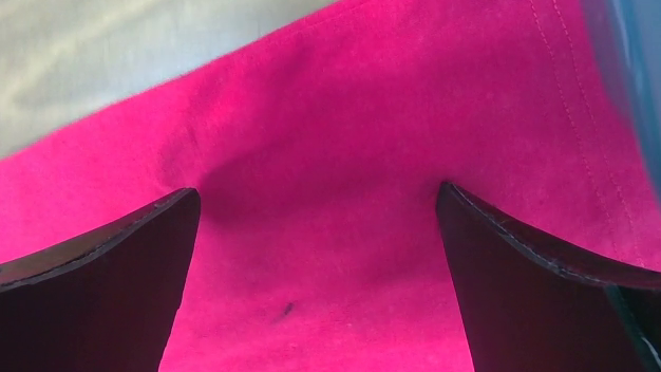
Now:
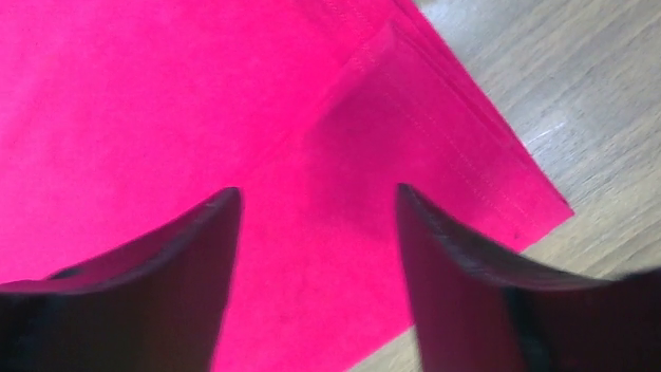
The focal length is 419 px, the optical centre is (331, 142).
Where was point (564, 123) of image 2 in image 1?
out of view
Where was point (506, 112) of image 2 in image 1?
out of view
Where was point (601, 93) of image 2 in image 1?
out of view
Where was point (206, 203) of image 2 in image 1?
on the gripper
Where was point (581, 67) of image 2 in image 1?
out of view
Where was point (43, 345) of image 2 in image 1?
on the gripper
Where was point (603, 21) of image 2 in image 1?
out of view
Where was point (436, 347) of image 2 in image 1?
on the gripper
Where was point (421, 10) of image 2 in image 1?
out of view
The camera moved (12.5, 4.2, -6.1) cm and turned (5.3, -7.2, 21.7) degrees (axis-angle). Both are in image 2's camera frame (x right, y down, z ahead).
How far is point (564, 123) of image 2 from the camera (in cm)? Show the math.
Match in image 1: out of view, so can't triangulate
Depth by eye ≈ 18.5 cm
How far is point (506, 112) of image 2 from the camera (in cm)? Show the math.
Match in image 1: out of view, so can't triangulate
Depth by eye ≈ 18.8 cm
